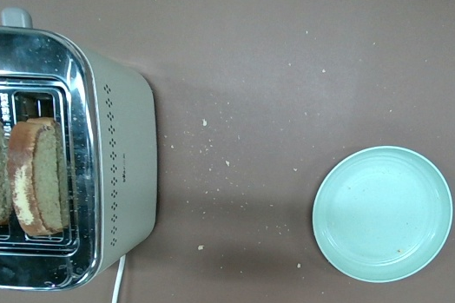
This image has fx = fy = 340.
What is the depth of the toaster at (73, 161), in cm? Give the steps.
Physical size ≈ 22.9 cm
Edge pixels: (73, 43), (73, 286)
Apparent size = 286 − 43 = 243 px
Distance from the camera = focal length × physical size ÷ apparent size = 340 × 22.9 ÷ 243 = 32.0 cm
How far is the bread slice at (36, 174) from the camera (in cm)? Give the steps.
Physical size ≈ 9.8 cm
Edge pixels: (30, 119), (44, 234)
Apparent size = √((44 − 30)² + (234 − 119)²) = 116 px
Distance from the camera = focal length × physical size ÷ apparent size = 340 × 9.8 ÷ 116 = 28.7 cm
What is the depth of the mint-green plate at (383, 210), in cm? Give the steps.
Physical size ≈ 19.9 cm
Edge pixels: (333, 264), (433, 164)
Apparent size = √((433 − 333)² + (264 − 164)²) = 141 px
Distance from the camera = focal length × physical size ÷ apparent size = 340 × 19.9 ÷ 141 = 48.0 cm
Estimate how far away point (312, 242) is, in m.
0.507
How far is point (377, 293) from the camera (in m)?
0.521
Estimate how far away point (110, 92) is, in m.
0.336
